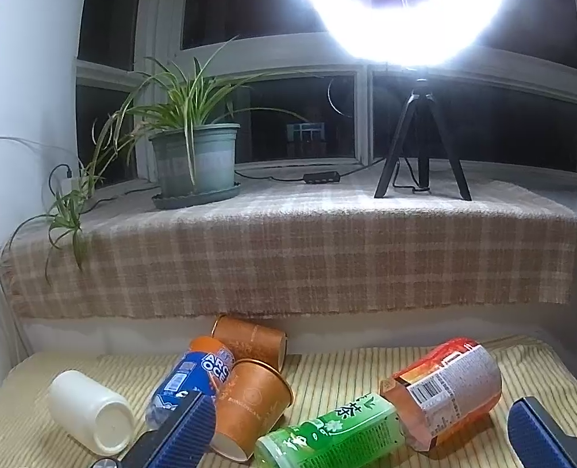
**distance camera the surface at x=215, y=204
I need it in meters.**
0.499 m

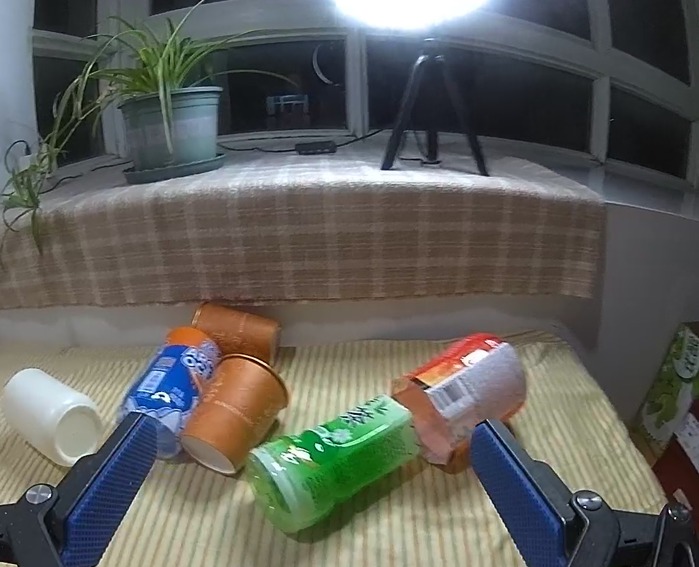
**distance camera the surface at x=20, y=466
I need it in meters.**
0.228 m

